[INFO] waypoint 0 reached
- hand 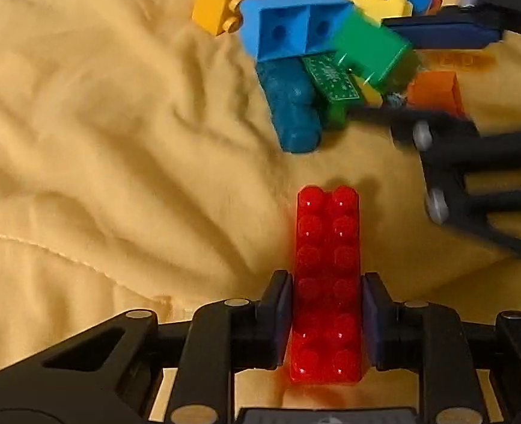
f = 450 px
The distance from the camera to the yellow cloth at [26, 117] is 0.18 m.
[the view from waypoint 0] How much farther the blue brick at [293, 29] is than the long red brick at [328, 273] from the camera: 0.04 m.
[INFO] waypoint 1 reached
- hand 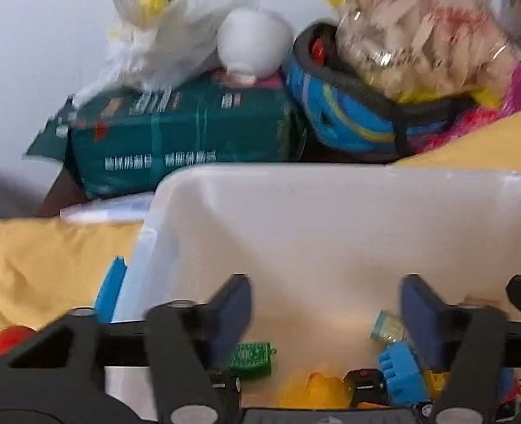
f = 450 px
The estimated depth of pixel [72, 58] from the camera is 0.60 m.
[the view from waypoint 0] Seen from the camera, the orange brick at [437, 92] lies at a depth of 0.18 m.
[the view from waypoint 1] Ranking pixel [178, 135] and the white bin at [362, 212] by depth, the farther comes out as pixel [178, 135].
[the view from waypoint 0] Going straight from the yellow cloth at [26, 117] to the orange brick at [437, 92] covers 0.19 m.
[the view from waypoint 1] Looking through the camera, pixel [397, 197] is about 0.27 m away.
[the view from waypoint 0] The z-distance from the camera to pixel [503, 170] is 0.12 m.
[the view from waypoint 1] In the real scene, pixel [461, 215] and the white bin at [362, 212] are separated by 0.07 m, point to point.
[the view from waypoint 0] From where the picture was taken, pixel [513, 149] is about 0.11 m away.
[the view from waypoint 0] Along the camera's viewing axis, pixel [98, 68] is 0.20 m out.
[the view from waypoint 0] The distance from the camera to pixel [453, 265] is 0.17 m.
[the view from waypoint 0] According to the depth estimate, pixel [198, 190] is 0.18 m from the camera.
